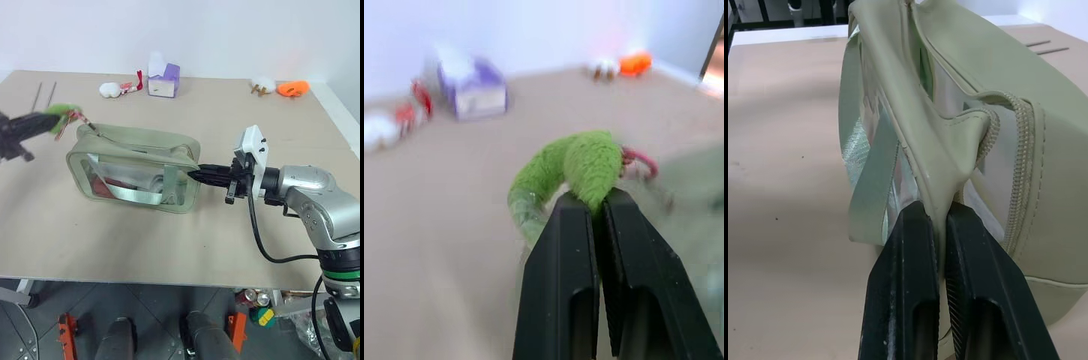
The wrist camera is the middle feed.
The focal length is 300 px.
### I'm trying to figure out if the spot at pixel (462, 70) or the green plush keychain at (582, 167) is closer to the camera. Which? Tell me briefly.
The closer one is the green plush keychain at (582, 167).

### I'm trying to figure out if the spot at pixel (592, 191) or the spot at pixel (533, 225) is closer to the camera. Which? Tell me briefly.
The closer one is the spot at pixel (592, 191).

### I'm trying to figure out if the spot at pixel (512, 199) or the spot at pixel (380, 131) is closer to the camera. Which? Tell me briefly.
The closer one is the spot at pixel (512, 199).

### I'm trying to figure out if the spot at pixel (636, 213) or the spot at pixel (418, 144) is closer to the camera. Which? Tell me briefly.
The closer one is the spot at pixel (636, 213).

